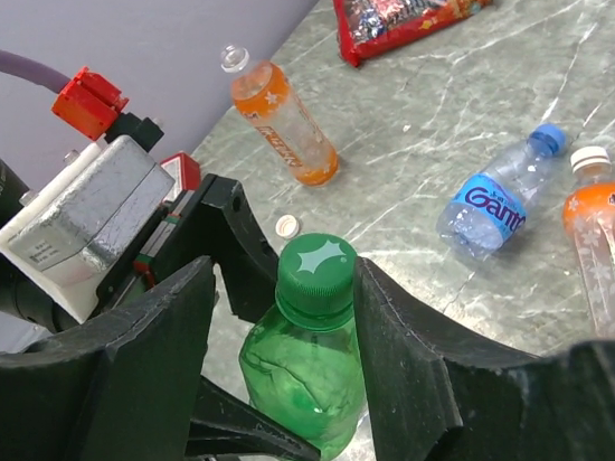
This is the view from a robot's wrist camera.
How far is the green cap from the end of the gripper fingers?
0.014 meters
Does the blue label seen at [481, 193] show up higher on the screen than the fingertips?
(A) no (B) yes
(B) yes
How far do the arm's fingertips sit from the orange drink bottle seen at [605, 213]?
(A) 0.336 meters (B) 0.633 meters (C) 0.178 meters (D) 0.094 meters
(A) 0.336 meters
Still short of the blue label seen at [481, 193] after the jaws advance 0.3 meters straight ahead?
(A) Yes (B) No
(B) No
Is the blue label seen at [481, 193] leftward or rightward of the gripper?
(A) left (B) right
(B) right
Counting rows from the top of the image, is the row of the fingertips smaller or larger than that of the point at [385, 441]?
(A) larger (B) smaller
(B) smaller
